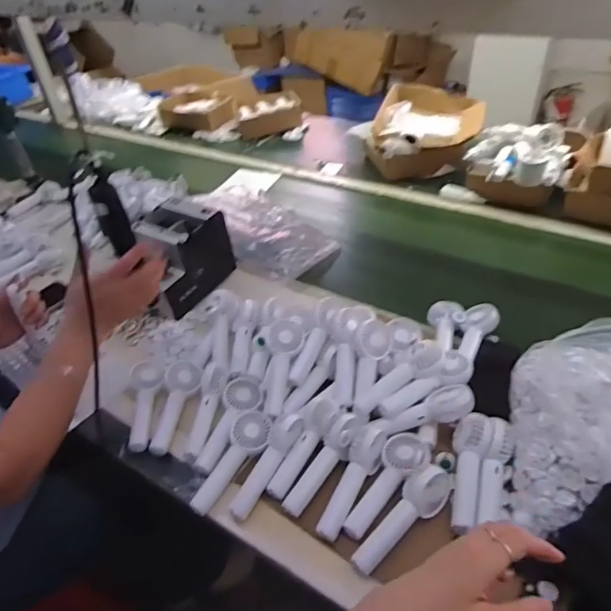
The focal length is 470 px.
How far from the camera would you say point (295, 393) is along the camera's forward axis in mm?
680

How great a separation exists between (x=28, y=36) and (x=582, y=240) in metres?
1.905

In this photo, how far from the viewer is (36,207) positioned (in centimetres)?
129.7

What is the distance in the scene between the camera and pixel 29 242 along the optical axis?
3.383ft

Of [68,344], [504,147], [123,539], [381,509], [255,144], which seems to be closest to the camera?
[381,509]

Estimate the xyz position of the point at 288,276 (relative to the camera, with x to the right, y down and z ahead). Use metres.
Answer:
(-0.033, -0.056, 0.905)

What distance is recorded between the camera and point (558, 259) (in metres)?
1.078

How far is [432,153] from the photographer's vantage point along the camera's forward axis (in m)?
1.182

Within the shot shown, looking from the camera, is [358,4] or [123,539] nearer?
[358,4]

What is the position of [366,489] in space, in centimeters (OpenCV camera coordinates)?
(7.4, 22.3, 57.3)

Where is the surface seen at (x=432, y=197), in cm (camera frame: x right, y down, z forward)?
(30.3, -25.8, 112.2)

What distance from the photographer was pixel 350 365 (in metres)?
0.673

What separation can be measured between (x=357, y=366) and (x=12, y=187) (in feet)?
3.579

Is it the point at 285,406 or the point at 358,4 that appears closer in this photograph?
the point at 358,4

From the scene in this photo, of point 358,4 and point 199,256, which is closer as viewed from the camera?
point 358,4

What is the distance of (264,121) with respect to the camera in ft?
5.039

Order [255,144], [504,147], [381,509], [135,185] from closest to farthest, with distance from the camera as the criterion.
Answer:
[381,509]
[504,147]
[135,185]
[255,144]

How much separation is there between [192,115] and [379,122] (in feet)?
2.202

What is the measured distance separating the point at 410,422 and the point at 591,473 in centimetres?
20.3

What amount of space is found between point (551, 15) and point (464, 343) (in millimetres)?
434

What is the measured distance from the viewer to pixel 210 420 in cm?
66.4

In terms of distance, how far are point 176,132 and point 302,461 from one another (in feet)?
4.388

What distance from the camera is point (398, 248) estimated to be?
1.139 meters
